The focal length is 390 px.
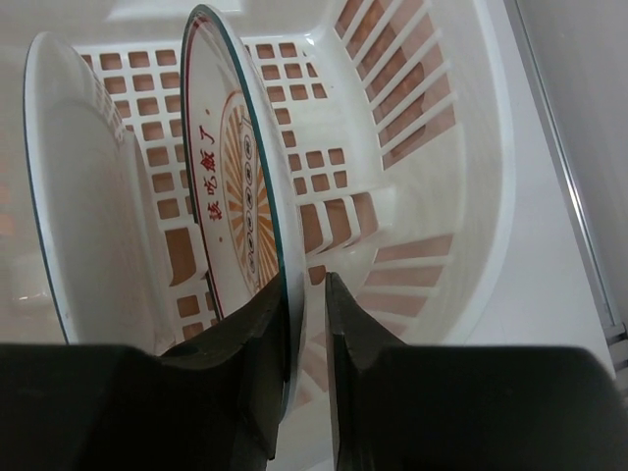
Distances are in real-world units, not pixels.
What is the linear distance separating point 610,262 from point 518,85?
0.235 metres

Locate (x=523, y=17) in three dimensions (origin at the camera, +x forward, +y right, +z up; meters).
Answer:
(0.485, 0.256, 0.275)

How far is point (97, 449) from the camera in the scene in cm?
3.0

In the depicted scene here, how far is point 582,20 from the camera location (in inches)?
17.69

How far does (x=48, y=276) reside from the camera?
4.24 inches

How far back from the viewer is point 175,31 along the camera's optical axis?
32.3 cm

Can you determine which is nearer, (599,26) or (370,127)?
(370,127)

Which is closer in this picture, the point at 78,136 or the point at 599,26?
the point at 78,136

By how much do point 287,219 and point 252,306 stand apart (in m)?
0.030

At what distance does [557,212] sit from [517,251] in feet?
0.241

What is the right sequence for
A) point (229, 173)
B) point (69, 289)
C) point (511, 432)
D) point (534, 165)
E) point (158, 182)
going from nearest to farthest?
1. point (511, 432)
2. point (69, 289)
3. point (229, 173)
4. point (158, 182)
5. point (534, 165)

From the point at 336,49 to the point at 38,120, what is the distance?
0.292m

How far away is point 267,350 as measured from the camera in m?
0.086

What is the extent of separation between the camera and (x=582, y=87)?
1.521ft

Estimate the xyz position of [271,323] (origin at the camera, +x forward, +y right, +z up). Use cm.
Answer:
(9.4, -1.3, -2.2)

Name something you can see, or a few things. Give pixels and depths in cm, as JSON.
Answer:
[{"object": "orange-striped plate", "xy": [236, 187], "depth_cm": 21.7}, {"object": "dish rack", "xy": [392, 118], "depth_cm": 31.7}]

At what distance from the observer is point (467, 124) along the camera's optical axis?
0.239 meters

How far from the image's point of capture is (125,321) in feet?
0.428
